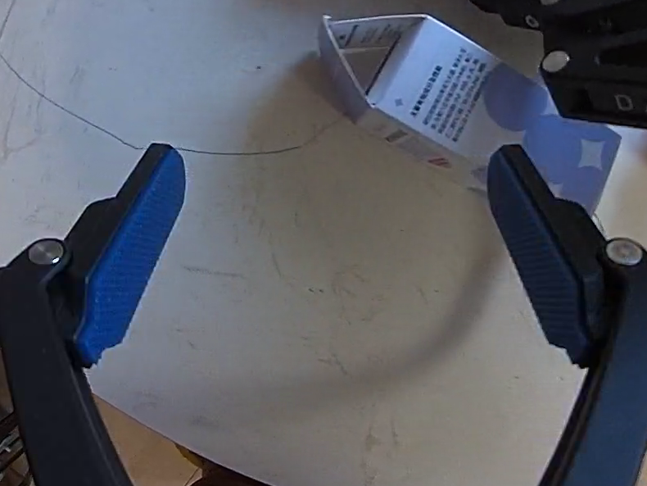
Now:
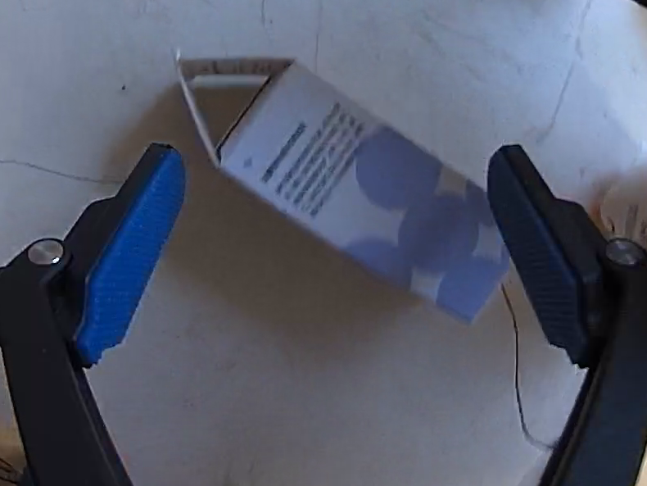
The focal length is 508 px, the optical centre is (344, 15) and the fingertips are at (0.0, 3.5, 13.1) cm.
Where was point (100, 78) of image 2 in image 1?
[233, 61]
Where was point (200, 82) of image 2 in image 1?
[344, 43]
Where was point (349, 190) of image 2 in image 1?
[480, 118]
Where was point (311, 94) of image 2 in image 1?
[442, 41]
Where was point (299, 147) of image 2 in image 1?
[438, 85]
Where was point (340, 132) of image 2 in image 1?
[468, 70]
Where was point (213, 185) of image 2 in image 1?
[351, 138]
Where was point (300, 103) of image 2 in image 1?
[435, 49]
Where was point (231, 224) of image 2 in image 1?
[371, 171]
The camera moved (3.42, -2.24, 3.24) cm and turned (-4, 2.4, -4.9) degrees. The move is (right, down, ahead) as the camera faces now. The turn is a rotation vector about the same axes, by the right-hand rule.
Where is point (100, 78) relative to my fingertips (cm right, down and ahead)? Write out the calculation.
Same point in image 1: (233, 61)
Lens distortion: too large to triangulate
Estimated depth ≈ 16.5 cm
Right of the camera ≈ -8.7 cm
Down from the camera ≈ 2.2 cm
From the fingertips = (right, down, depth) − fingertips = (-8.7, 2.2, 16.5) − (0.0, 3.5, 13.1) = (-8.7, -1.3, 3.4) cm
Between the fingers? no
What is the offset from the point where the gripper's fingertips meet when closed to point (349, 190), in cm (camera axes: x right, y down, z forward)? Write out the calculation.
Same point in image 1: (480, 118)
Lens distortion: small
Without the rotation = (480, 118) rotated by (4, -2.4, 4.9) degrees = (448, 91)
Parallax in x = 448 − 349 = 99 px
Pixels from centre = 448 − 344 = 104 px
Depth = (focal length × move right − pixels from centre × move ahead) / parallax = (508 × 3.42 − 104 × 3.24) / 99 = (1737.36 − 336.96) / 99 = 1400.4 / 99 = 14.1 cm
Right of the camera ≈ 0.1 cm
Down from the camera ≈ 5.1 cm
From the fingertips = (right, down, depth) − fingertips = (0.1, 5.1, 14.1) − (0.0, 3.5, 13.1) = (0.1, 1.6, 1.0) cm
Between the fingers? no
